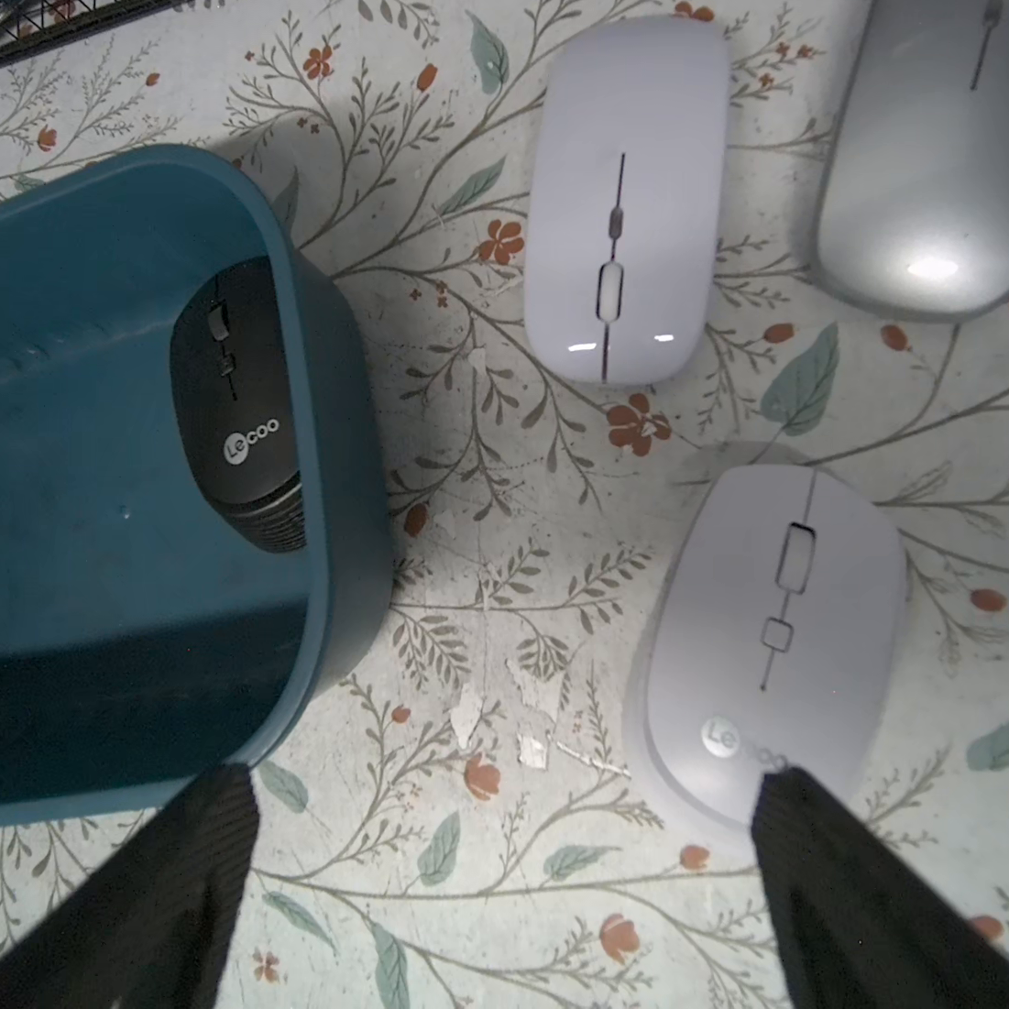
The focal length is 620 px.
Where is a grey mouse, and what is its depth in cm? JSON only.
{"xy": [968, 105], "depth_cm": 16.0}
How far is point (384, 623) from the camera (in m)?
0.214
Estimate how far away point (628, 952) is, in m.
0.185
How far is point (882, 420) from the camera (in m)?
0.181
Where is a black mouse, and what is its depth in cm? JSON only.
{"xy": [228, 354], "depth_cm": 19.8}
